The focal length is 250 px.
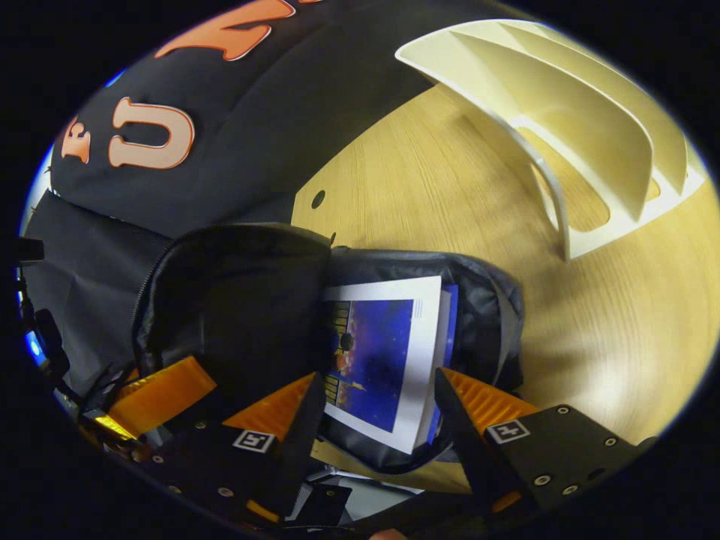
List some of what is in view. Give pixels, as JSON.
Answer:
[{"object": "book cover", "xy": [378, 360]}]

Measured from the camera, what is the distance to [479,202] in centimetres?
24.6

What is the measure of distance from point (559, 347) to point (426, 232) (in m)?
0.216

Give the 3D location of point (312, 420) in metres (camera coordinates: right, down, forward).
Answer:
(-0.025, 0.085, 0.098)

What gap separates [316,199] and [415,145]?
0.304 metres

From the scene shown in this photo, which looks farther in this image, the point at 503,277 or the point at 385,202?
the point at 385,202

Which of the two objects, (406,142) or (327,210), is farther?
(327,210)

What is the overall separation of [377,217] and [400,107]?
355mm

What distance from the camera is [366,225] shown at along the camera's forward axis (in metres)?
0.393

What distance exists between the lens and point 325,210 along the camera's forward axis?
0.520 m

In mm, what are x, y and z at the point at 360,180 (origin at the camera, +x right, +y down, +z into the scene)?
(0, -203, 452)

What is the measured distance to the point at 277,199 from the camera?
72.2 cm

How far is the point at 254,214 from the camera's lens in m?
0.774

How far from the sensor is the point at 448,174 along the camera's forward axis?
0.292 m

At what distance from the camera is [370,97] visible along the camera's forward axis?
41.6 cm

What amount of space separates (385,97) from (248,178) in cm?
44.4

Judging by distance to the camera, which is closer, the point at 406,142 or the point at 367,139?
the point at 406,142

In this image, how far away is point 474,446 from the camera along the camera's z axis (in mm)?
60
